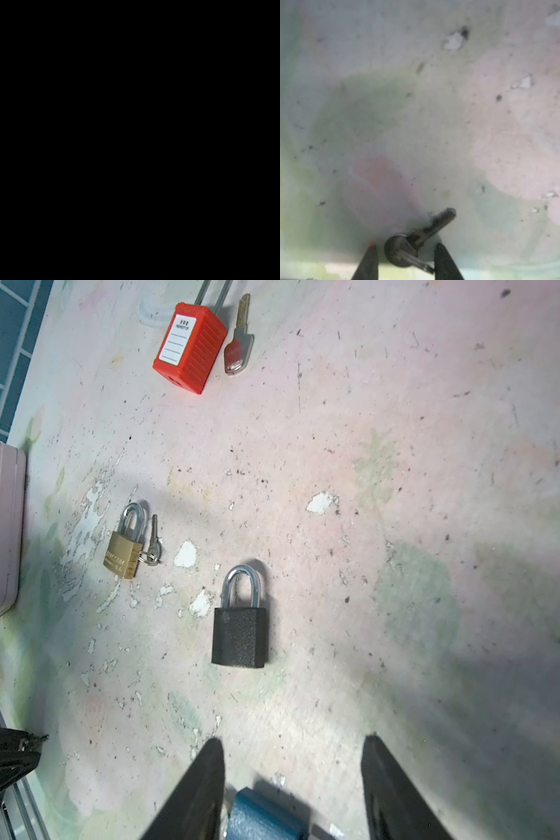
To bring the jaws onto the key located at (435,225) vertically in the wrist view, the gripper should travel 1.7 cm up.
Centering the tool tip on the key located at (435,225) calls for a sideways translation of 1.5 cm right.
